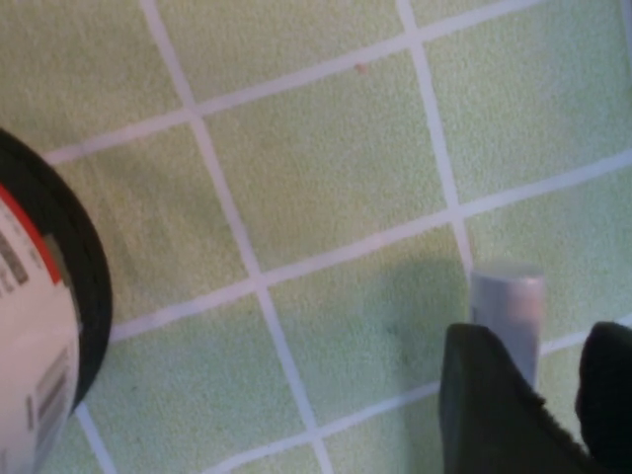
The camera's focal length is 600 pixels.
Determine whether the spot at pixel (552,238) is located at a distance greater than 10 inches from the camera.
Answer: No.
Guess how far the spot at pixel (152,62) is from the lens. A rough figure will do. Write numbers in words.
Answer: Five inches.
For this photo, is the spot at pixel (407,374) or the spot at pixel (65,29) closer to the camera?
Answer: The spot at pixel (65,29).
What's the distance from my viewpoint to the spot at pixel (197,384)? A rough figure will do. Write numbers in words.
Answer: Five inches.
